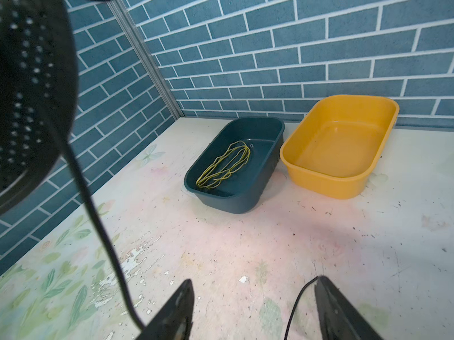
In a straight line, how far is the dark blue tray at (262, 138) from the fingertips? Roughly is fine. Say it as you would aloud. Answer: Forty-five centimetres.
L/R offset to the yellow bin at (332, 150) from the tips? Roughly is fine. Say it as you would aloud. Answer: Right: eighteen centimetres.
